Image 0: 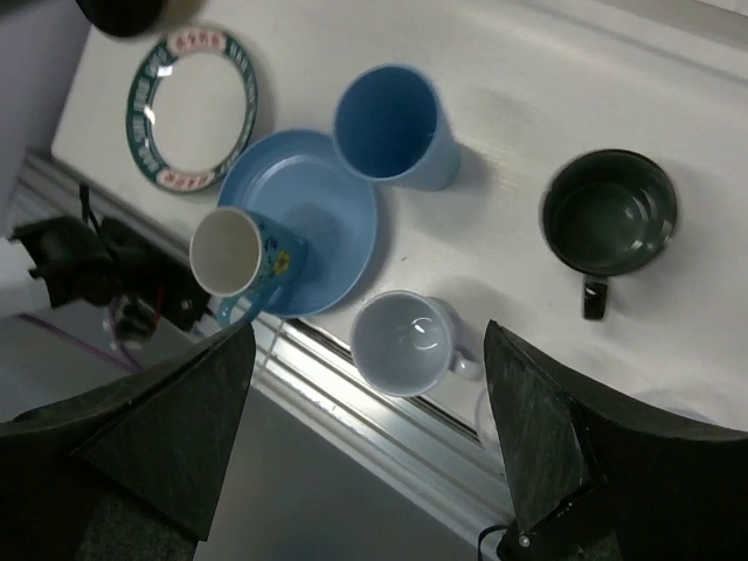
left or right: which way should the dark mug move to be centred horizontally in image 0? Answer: left
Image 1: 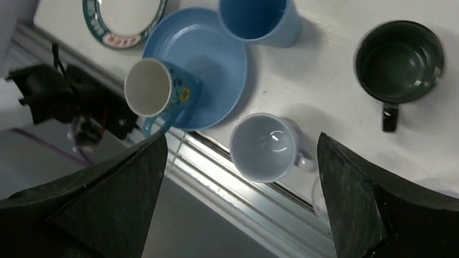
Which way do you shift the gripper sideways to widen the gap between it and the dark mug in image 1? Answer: left
